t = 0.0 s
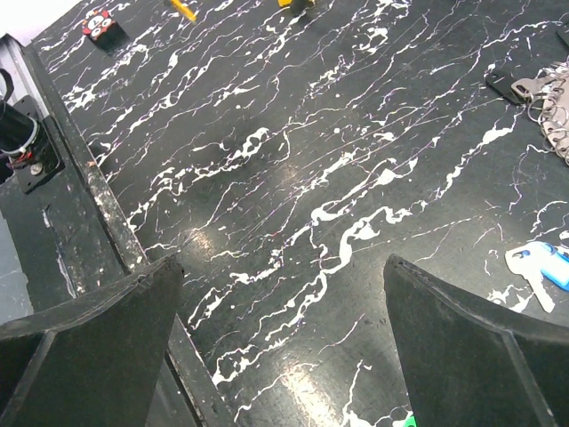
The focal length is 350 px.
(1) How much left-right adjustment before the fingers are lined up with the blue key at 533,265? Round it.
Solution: 20cm right.
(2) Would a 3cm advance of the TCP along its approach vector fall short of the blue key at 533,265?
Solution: Yes.
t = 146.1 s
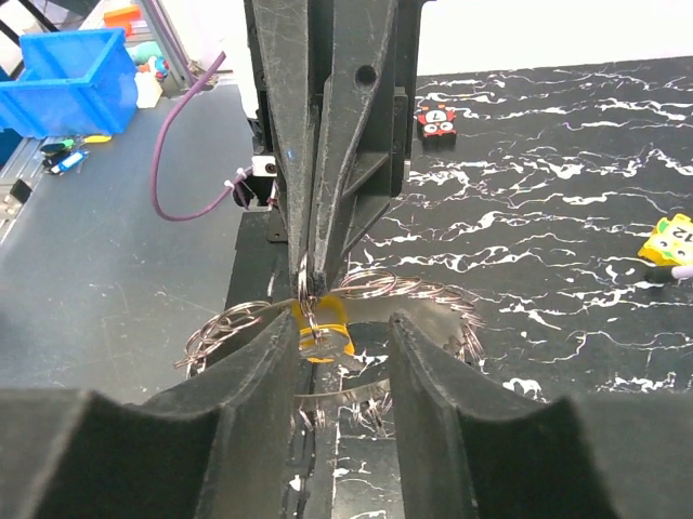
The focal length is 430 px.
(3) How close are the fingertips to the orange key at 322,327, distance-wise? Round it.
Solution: 1cm.
